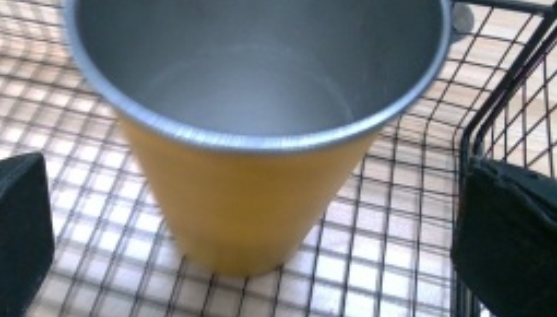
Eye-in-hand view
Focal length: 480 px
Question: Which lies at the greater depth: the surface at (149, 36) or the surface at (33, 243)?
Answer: the surface at (149, 36)

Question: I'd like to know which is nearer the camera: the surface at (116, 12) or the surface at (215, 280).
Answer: the surface at (116, 12)

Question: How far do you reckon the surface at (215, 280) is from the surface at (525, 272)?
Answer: 12.9 centimetres

